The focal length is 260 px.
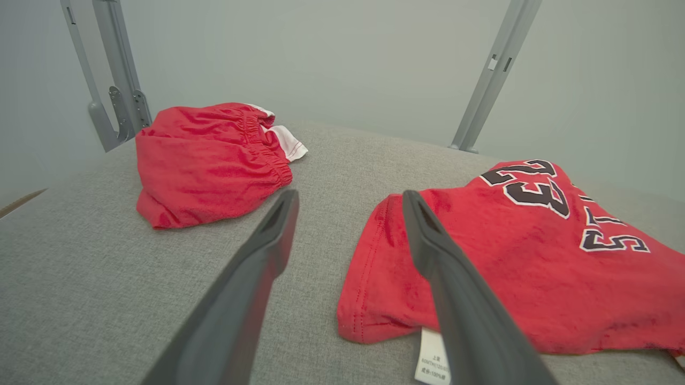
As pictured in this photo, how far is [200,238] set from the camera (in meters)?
0.21

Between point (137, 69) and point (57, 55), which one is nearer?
point (57, 55)

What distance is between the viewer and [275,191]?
0.882 ft

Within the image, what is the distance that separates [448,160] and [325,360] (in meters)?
0.32

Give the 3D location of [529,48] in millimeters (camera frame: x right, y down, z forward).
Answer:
(452, -329, 614)

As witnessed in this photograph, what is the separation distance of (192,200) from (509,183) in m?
0.29

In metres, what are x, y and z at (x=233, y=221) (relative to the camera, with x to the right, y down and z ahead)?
(-0.098, 0.033, 0.233)

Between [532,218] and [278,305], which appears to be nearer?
[278,305]

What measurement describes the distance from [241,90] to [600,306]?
78.2cm

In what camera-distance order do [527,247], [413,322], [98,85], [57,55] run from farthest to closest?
1. [98,85]
2. [57,55]
3. [527,247]
4. [413,322]

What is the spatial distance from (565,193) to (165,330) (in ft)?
1.14

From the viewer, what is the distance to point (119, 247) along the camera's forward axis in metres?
0.20

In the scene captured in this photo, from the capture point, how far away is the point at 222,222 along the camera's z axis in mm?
230

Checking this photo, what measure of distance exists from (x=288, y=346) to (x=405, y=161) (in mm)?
274

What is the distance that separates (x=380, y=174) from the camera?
12.97 inches

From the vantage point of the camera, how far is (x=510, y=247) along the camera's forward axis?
20.4 centimetres

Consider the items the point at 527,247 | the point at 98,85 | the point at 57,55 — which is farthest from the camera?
the point at 98,85

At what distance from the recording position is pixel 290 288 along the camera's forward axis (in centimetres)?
19.3

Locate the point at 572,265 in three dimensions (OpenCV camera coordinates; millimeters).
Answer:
(187, 66, 205)

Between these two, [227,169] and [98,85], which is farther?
[98,85]

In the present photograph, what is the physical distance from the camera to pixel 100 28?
584 mm

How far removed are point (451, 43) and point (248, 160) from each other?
0.60 metres

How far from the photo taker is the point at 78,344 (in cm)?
14.6
